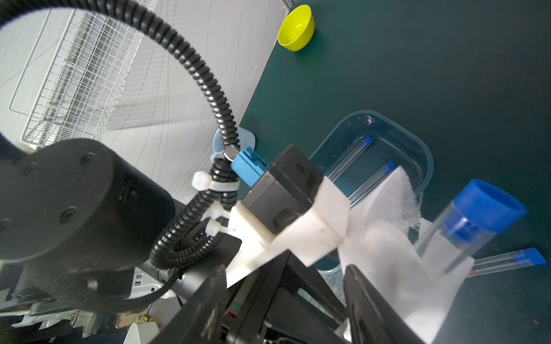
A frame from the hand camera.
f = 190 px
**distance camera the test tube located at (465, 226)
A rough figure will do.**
69 millimeters

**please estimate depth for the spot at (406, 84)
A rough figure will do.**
357 millimeters

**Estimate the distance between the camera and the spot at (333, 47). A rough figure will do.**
496 millimeters

